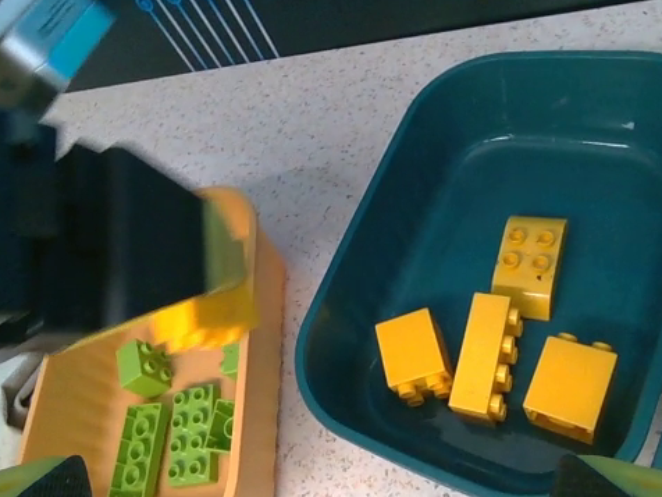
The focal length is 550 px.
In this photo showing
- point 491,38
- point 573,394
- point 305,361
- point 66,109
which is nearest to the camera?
point 573,394

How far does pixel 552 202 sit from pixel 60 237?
0.28m

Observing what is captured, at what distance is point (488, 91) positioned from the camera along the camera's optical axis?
351 mm

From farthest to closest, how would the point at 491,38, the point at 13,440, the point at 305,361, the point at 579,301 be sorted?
the point at 491,38 > the point at 13,440 > the point at 579,301 > the point at 305,361

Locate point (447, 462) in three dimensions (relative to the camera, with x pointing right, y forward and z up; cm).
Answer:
(6.1, 28.2, -11.3)

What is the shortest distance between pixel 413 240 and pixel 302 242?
0.297 feet

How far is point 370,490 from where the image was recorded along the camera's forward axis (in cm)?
29.6

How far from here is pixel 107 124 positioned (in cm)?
61.5

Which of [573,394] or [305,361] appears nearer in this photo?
[573,394]

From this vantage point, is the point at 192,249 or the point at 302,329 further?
the point at 302,329

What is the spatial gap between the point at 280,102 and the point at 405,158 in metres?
0.20

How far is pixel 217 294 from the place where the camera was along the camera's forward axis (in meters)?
0.20

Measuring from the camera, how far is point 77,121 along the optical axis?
2.128ft

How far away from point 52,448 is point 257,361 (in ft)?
0.52

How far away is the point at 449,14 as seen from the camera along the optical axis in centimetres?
45.5

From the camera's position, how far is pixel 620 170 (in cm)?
33.4

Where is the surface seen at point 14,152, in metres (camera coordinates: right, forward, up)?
(-0.087, 0.148, 0.027)

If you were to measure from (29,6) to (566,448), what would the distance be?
297mm

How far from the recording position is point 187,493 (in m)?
0.33

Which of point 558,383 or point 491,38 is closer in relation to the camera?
point 558,383

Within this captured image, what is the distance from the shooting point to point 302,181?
1.454 ft

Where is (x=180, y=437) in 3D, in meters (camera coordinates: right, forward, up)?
(-0.099, 0.345, -0.124)

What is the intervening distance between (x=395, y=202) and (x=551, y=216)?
0.311ft
